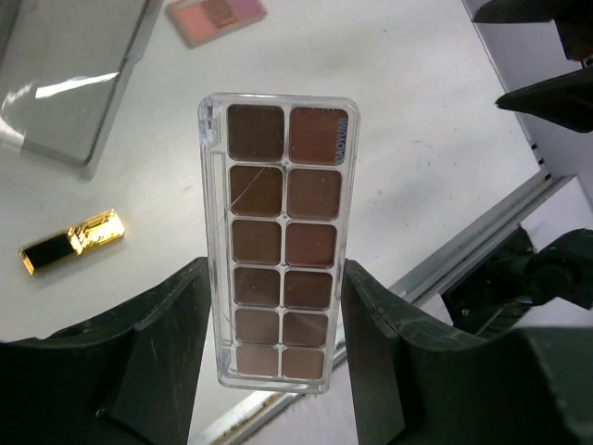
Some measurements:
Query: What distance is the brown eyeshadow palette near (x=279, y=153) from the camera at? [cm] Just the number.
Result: 11.4
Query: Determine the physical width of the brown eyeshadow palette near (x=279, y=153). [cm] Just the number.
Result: 4.8
